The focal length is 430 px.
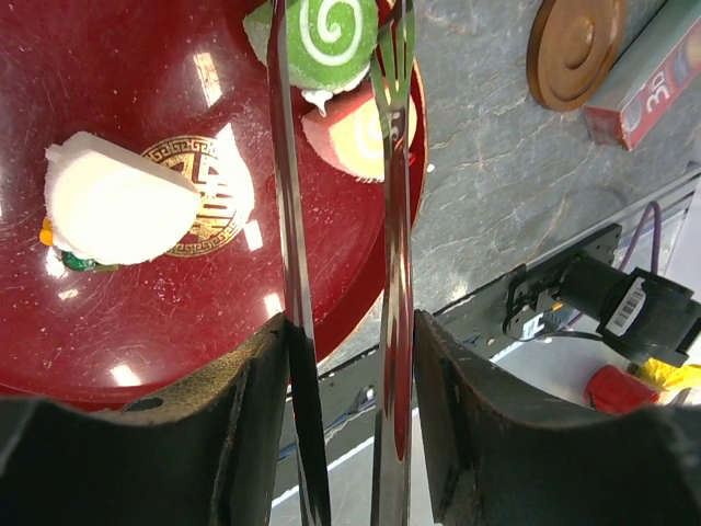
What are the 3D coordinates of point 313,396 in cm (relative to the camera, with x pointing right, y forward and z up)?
(-1.3, 12.4, -3.8)

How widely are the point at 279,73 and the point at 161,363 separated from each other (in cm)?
21.4

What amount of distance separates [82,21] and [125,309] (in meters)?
0.146

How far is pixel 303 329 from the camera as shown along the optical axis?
12.6cm

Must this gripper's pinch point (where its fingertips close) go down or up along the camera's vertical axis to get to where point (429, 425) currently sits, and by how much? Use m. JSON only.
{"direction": "down", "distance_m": 0.023}

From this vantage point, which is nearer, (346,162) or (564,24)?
(346,162)

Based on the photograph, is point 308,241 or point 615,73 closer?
point 308,241

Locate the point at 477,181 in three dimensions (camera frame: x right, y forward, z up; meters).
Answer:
(0.103, 0.368, 0.071)

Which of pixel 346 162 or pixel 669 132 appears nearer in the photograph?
pixel 346 162

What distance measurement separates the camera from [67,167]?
17.4cm

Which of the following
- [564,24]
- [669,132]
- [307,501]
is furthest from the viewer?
[669,132]

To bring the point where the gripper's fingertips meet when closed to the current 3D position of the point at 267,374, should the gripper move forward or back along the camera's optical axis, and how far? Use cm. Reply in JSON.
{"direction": "back", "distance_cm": 4.3}

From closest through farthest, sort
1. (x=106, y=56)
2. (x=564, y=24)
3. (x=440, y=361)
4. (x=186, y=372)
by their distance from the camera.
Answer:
(x=440, y=361) → (x=106, y=56) → (x=186, y=372) → (x=564, y=24)

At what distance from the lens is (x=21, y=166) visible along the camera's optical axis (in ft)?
0.629

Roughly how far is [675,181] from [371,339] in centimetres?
51.1

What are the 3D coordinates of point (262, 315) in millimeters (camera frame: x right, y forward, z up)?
(-67, 302, -36)

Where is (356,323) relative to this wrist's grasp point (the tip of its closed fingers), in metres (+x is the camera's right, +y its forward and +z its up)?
(0.002, 0.173, -0.025)

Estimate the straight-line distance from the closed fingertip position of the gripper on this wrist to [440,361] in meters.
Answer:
0.054

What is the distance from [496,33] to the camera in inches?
12.16

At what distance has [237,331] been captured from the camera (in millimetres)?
296

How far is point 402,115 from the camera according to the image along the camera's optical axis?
0.147m

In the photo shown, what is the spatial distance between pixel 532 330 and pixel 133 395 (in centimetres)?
44.9

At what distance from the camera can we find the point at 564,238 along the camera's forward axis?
0.493 meters

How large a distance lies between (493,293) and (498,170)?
141mm

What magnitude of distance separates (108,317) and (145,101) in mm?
122

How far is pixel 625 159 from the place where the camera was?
0.490 meters

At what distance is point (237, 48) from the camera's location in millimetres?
218
